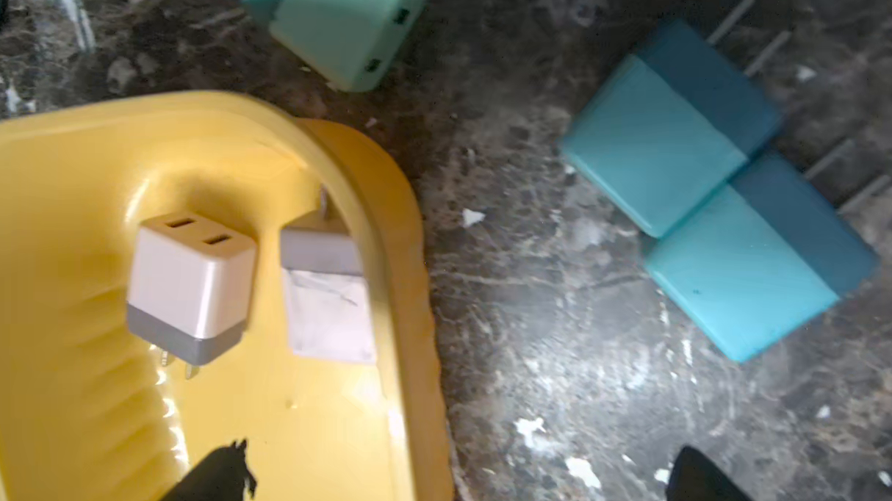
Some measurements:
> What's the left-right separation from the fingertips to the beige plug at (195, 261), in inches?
left: 4in
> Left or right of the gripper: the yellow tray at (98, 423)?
left
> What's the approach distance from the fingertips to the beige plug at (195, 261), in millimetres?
89mm
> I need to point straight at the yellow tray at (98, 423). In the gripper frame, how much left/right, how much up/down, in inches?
left: 6in; down: 3in
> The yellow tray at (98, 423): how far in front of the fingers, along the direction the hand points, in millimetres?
77mm
